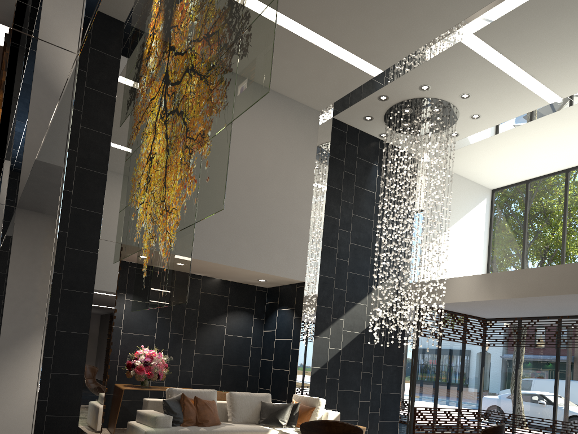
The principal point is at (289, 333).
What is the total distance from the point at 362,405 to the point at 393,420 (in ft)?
3.04

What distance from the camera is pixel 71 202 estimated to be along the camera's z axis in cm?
653

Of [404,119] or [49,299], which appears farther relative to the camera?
[404,119]

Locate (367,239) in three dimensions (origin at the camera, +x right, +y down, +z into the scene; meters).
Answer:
(1.54, -1.84, 9.50)

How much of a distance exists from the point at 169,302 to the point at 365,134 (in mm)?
7259

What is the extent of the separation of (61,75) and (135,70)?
11.2 feet

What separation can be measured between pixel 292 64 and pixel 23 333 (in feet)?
22.2

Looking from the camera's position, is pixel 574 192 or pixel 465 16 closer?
pixel 465 16

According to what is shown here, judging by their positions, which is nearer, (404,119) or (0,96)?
(0,96)

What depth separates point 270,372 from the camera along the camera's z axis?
931cm

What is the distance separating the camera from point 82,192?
21.7 ft

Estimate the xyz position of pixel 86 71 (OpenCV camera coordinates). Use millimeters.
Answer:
(-2763, -3581, 6646)

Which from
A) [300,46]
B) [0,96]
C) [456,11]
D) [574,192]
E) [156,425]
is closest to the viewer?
[0,96]

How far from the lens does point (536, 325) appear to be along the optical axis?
1048 cm

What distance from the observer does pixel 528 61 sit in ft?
23.0

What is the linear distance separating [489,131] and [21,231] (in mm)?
8953

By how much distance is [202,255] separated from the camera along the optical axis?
7573mm

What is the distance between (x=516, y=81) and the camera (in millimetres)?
7482

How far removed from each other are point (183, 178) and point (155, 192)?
668 mm

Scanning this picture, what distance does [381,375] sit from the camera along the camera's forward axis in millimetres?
9689

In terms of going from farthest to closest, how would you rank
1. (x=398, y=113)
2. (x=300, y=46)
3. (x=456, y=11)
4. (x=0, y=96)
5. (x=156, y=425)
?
1. (x=398, y=113)
2. (x=300, y=46)
3. (x=456, y=11)
4. (x=156, y=425)
5. (x=0, y=96)

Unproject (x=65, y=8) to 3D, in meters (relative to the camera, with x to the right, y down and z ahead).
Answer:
(-1.00, -1.46, 2.19)

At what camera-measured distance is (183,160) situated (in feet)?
12.3
